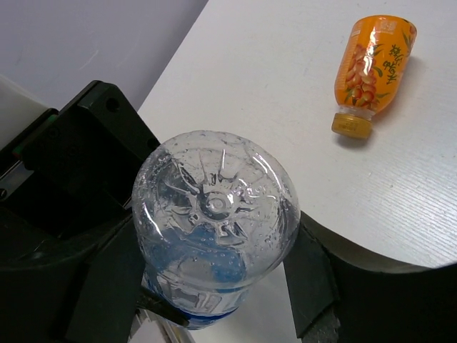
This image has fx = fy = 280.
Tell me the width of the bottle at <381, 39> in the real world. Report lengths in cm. 6.2
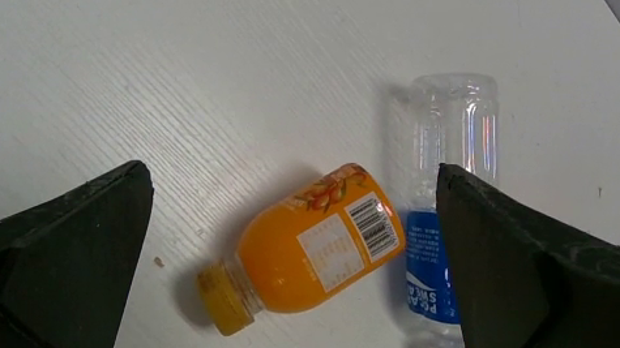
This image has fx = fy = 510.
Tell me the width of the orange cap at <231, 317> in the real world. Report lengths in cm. 1.9
